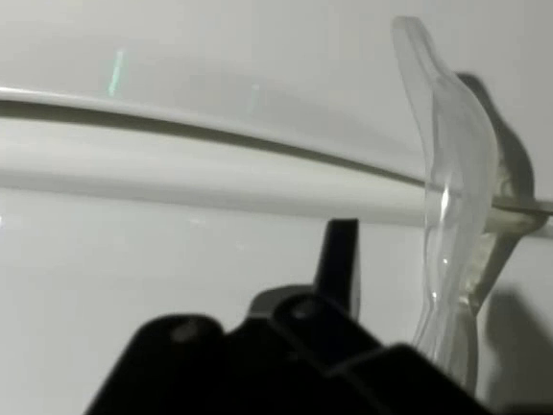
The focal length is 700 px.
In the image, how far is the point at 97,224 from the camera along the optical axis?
0.269 m

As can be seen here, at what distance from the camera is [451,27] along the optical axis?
0.915ft

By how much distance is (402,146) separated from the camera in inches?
10.38

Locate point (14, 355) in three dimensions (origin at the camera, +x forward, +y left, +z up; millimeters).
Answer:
(279, 93, -53)

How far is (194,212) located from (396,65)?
96mm

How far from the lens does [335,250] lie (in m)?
0.143

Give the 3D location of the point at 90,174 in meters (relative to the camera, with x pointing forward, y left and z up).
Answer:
(0.269, 0.066, 0.012)

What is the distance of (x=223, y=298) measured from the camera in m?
0.269

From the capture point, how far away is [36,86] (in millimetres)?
269

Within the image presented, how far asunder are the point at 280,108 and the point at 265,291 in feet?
0.224

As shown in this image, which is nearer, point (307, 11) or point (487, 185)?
point (487, 185)

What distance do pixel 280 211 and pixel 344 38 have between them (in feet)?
0.243

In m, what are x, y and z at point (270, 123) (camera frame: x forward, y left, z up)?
(0.265, 0.002, 0.031)

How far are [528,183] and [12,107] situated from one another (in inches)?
7.58

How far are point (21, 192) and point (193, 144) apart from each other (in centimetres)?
6.2

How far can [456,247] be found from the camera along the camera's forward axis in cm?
25.0

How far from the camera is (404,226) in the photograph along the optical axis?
0.263 metres

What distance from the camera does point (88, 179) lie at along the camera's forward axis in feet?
0.884
